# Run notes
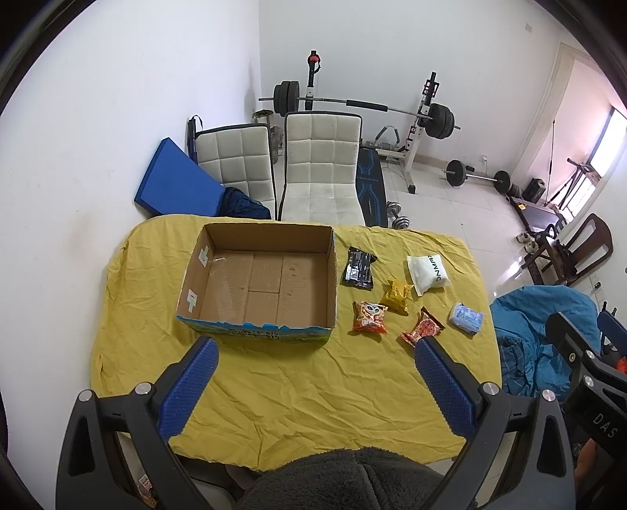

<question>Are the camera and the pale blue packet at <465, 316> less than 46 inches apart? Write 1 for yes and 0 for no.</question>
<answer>1</answer>
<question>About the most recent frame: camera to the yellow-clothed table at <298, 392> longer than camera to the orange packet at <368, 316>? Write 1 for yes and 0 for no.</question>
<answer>0</answer>
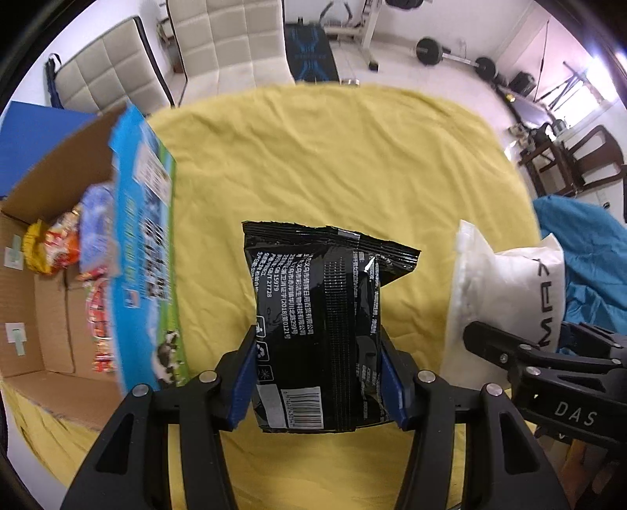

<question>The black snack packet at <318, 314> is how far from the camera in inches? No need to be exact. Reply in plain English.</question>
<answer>The picture puts the black snack packet at <318, 314> at a depth of 4 inches.</answer>
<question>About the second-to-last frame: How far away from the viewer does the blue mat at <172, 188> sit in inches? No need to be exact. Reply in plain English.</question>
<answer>The z-distance from the camera to the blue mat at <172, 188> is 30 inches.</answer>
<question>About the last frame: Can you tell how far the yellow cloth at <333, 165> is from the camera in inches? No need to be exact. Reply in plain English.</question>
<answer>The distance from the camera to the yellow cloth at <333, 165> is 10 inches.</answer>
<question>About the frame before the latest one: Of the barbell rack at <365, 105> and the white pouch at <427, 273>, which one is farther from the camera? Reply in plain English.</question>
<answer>Of the white pouch at <427, 273> and the barbell rack at <365, 105>, the one farther from the camera is the barbell rack.</answer>
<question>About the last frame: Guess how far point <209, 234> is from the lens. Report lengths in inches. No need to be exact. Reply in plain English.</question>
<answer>From the lens, point <209, 234> is about 9 inches away.</answer>
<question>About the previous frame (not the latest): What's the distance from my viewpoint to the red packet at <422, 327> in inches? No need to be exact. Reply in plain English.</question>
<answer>From the look of it, the red packet at <422, 327> is 20 inches from the camera.</answer>
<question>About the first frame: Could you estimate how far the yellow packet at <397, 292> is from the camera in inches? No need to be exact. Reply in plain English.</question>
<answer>The yellow packet at <397, 292> appears at a camera distance of 22 inches.</answer>
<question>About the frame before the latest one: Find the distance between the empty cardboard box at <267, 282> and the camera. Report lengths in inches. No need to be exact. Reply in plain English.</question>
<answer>The empty cardboard box at <267, 282> lies at roughly 23 inches from the camera.</answer>
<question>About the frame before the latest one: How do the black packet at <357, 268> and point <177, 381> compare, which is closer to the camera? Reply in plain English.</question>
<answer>Between the black packet at <357, 268> and point <177, 381>, the one that comes first in depth is point <177, 381>.</answer>
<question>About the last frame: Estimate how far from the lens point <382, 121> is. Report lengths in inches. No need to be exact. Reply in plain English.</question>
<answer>The z-distance from the camera to point <382, 121> is 11 inches.</answer>
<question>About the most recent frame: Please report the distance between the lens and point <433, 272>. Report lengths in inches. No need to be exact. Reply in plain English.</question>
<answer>Point <433, 272> is at a depth of 9 inches.</answer>
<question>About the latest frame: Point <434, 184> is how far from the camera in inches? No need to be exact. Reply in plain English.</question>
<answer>The estimated depth of point <434, 184> from the camera is 10 inches.</answer>
